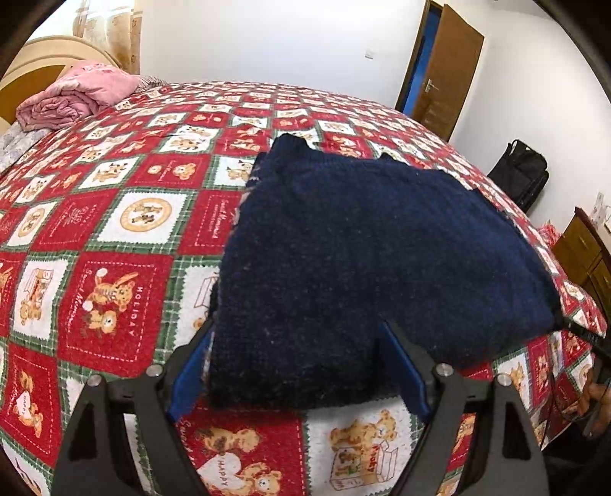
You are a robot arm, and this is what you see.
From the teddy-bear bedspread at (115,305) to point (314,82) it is 226.6 centimeters.
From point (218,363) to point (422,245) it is 17.6 centimeters.
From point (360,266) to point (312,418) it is 10.0 centimeters.
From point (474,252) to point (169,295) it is 27.8 centimeters.
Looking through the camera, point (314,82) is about 165.9 centimeters away.
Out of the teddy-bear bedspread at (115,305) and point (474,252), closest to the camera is the teddy-bear bedspread at (115,305).
